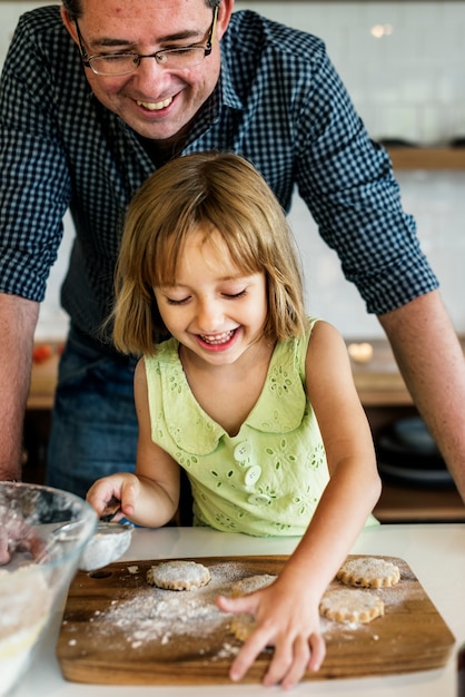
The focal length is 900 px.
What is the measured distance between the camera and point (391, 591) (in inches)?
44.1

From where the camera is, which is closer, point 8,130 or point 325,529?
point 325,529

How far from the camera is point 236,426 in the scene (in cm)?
147

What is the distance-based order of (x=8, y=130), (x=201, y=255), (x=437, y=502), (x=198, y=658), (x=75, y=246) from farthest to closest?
1. (x=437, y=502)
2. (x=75, y=246)
3. (x=8, y=130)
4. (x=201, y=255)
5. (x=198, y=658)

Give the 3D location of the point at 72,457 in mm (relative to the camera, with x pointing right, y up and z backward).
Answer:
(-348, -236, -1970)

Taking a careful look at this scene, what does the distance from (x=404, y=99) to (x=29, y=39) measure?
191cm

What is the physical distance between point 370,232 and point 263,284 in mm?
352

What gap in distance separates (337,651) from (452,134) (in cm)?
267

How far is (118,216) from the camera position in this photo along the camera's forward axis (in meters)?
1.75

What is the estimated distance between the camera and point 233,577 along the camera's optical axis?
1184 millimetres

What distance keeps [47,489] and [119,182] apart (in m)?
0.74

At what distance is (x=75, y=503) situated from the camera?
109 centimetres

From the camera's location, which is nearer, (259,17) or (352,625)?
(352,625)

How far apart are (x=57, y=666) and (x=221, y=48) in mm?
1111

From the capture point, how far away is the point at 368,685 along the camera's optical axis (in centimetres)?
95

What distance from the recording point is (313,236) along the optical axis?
3.39 metres

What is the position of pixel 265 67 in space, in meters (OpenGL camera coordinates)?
(0.06, 0.50, -1.62)

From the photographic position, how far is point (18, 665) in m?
0.91

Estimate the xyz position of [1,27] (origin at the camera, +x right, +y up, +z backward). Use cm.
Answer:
(-82, 115, -323)

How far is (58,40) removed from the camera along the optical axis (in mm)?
1685

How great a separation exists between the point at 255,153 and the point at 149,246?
431 mm

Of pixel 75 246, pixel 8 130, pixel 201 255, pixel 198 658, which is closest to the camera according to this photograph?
pixel 198 658

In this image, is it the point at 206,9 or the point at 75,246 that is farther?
the point at 75,246
